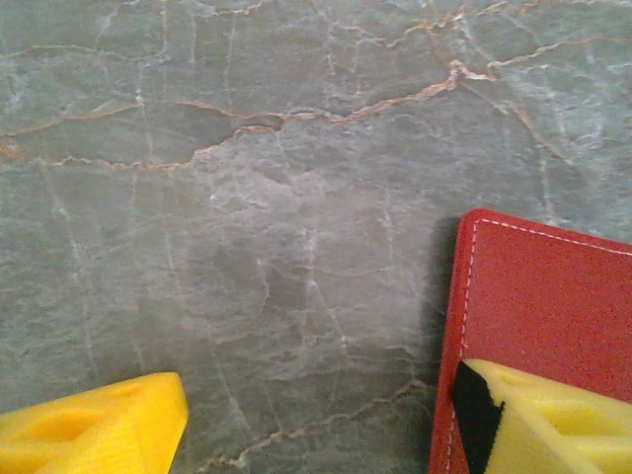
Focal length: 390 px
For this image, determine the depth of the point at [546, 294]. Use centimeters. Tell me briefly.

The point at [546, 294] sits 10.5 centimetres from the camera.

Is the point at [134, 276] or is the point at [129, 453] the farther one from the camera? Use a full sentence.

Depth comparison of the point at [134, 276] and the point at [129, 453]: the farther is the point at [134, 276].

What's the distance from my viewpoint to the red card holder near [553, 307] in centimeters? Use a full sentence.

The z-distance from the camera to the red card holder near [553, 307] is 10.5 centimetres.

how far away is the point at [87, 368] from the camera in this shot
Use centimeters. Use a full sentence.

From the lens, the point at [87, 368] is about 9.3 centimetres away.

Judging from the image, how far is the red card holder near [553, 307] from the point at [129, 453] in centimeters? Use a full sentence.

The Euclidean distance from the red card holder near [553, 307] to the point at [129, 453] measures 10.7 centimetres.

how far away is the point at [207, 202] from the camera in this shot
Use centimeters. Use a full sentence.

Seen from the camera, the point at [207, 202] lies at a depth of 10.0 centimetres.

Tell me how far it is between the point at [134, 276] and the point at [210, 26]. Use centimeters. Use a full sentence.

The direct distance between the point at [134, 276] and the point at [210, 26] works out to 6.9 centimetres.

